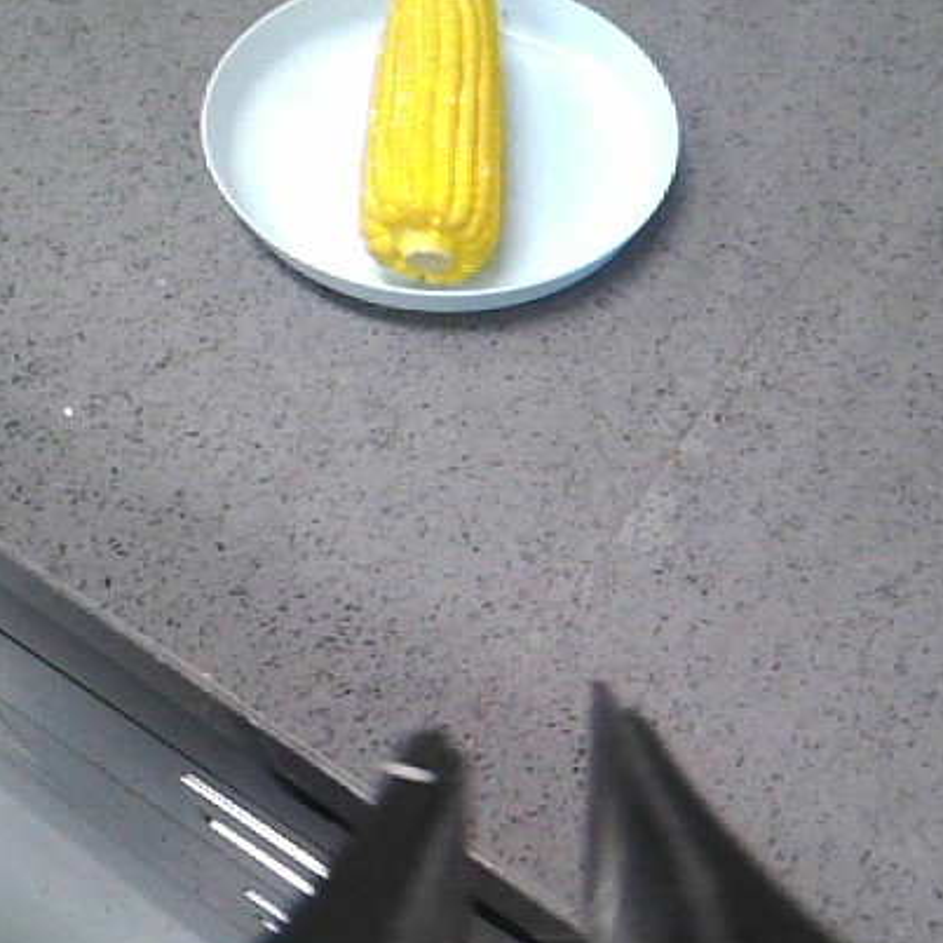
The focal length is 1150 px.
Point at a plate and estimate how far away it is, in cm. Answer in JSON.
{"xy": [589, 111], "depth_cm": 48.1}
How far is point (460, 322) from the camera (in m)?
0.421
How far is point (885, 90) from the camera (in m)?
0.508
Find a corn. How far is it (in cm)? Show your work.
Location: (432, 158)
Endpoints: (369, 121), (500, 121)
Span in the image = 500 - 369 = 131 px
Actual span ≈ 4.7 cm
Distance from the camera = focal length * actual span / span in the image = 1150 * 4.7 / 131 = 41.3 cm
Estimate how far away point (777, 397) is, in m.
0.412
